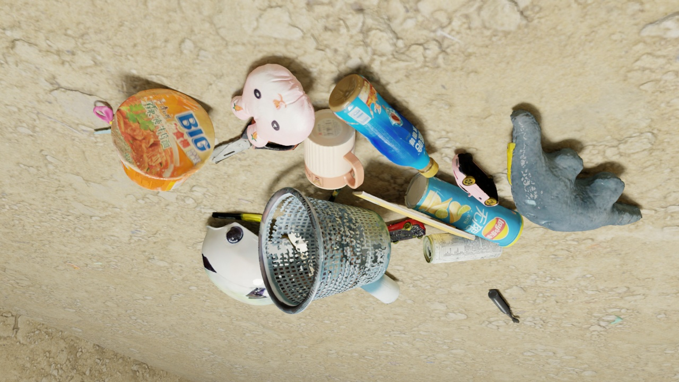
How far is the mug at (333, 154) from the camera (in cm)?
76.2
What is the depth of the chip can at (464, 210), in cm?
87.0
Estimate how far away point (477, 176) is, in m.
0.786
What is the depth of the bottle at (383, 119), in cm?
72.7
